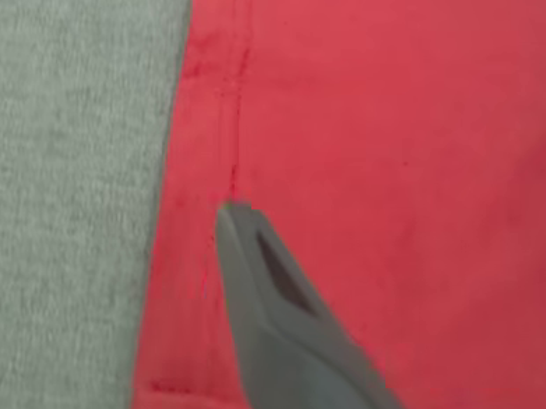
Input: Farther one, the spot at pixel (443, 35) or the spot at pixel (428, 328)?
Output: The spot at pixel (443, 35)
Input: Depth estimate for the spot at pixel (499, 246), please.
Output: 7.5in
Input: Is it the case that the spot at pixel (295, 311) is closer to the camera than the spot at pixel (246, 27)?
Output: Yep
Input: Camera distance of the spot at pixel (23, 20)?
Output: 7.3in
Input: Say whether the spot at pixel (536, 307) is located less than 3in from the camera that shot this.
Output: Nope
